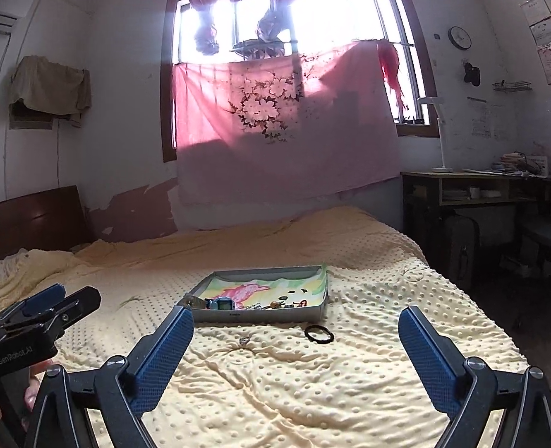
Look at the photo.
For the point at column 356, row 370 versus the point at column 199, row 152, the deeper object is the point at column 199, row 152.
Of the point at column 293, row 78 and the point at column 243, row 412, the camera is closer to the point at column 243, row 412.
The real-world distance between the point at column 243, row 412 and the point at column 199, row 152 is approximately 1.41 meters.
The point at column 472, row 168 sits 1.27 meters from the camera.
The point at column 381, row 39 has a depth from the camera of 1.21 meters.
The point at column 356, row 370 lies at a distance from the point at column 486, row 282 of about 1.49 meters.
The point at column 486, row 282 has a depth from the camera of 1.16 meters.
